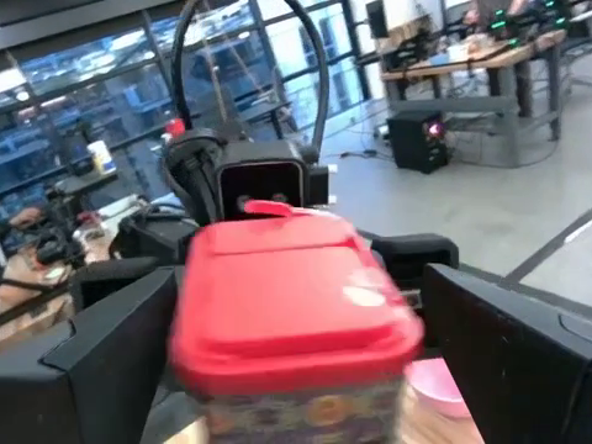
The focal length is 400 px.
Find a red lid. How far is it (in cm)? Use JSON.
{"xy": [296, 322], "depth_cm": 7.3}
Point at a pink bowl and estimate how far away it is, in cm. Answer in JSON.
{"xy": [428, 375], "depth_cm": 63.8}
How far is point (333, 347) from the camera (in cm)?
7.1
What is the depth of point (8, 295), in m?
1.584
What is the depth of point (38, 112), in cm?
426.9
